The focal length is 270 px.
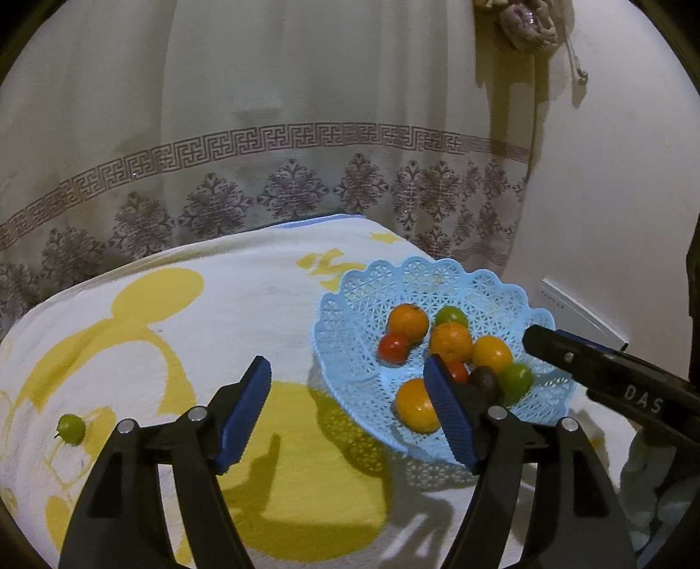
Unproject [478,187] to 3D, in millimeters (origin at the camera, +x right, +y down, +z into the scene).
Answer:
(431, -334, 769)

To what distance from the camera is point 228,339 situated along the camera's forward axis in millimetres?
249

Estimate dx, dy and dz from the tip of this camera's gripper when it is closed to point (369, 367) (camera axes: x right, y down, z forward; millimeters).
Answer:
(19, 30, 86)

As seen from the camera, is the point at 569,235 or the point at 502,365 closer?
the point at 502,365

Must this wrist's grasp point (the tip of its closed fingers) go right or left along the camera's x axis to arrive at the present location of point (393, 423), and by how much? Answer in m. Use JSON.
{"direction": "right", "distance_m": 0.032}

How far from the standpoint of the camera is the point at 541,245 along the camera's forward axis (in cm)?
75.9

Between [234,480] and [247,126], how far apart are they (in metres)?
0.492

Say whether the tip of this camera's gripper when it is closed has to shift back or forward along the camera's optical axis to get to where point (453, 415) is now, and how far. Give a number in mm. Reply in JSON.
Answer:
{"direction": "back", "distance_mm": 50}

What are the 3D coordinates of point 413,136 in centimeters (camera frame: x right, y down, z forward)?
(12.5, -28.8, 44.1)

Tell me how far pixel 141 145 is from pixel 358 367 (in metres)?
0.468

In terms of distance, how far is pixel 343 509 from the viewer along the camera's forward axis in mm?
131

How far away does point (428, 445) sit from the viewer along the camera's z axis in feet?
0.471

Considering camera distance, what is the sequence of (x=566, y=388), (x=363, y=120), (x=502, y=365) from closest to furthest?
(x=566, y=388) < (x=502, y=365) < (x=363, y=120)

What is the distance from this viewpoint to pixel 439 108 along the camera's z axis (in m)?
0.452

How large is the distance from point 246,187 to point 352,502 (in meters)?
0.497

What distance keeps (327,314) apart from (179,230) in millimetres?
384

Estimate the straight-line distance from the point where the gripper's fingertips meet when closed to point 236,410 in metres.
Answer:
0.066

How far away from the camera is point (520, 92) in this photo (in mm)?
553

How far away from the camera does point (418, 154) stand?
1.526ft

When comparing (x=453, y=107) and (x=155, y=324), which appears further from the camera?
(x=453, y=107)

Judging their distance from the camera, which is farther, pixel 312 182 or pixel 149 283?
pixel 312 182

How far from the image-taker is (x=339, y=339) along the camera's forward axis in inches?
8.17

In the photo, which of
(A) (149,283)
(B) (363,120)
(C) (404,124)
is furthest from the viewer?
(B) (363,120)

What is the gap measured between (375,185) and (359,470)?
0.555 m

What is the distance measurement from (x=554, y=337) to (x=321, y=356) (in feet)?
0.484

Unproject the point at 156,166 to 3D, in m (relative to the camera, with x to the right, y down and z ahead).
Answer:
(-0.322, -0.207, 0.335)

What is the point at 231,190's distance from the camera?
0.437 metres
